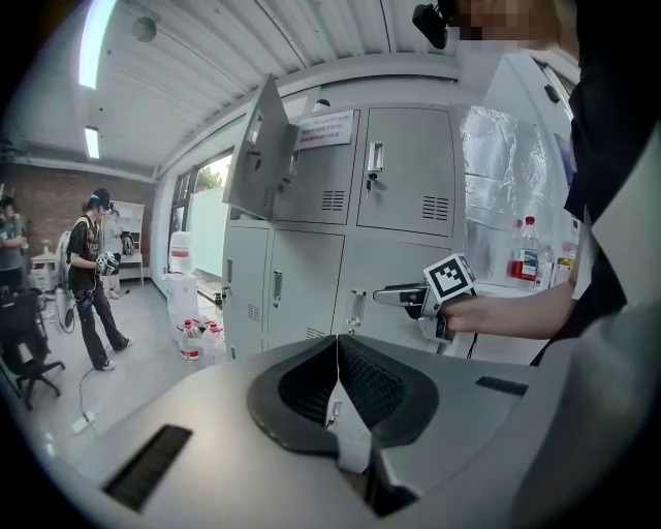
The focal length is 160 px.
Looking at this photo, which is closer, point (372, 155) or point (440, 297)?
point (440, 297)

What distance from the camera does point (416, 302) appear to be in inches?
11.36

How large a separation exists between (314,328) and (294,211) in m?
0.393

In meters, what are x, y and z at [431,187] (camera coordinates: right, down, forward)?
(0.263, -0.206, 0.354)

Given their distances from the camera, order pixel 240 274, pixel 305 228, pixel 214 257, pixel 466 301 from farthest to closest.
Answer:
1. pixel 214 257
2. pixel 240 274
3. pixel 305 228
4. pixel 466 301

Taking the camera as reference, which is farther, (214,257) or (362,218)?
(214,257)

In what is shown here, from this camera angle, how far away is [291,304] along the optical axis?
0.517 metres

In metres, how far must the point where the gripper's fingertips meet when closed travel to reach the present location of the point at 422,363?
0.058

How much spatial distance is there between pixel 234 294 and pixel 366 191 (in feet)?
2.191

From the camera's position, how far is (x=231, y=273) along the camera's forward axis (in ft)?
2.042

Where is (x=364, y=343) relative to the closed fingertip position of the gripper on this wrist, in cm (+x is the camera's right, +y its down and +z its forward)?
(1.2, -0.2, -1.6)

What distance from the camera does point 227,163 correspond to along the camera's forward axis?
162.3 cm

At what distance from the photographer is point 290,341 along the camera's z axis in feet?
1.743

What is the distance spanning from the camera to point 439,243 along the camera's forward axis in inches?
14.07

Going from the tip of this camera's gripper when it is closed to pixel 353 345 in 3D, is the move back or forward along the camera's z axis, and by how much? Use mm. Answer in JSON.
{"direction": "back", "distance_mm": 18}

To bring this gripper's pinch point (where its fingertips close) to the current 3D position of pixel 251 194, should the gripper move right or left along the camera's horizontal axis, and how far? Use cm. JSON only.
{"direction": "left", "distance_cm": 23.2}

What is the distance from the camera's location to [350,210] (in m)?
0.433

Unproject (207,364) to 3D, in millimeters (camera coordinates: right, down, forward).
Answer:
(-854, 679, 778)

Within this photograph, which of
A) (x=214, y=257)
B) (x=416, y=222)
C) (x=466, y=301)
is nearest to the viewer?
(x=466, y=301)

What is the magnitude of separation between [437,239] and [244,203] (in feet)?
1.665

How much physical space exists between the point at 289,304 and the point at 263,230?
0.284 m

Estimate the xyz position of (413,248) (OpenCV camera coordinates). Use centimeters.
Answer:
(21.0, -4.1, 38.1)

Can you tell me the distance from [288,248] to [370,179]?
331 millimetres

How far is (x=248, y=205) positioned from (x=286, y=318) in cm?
39.2

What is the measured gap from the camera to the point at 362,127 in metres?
0.402

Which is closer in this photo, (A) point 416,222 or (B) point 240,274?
(A) point 416,222

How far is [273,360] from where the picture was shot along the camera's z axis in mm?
73
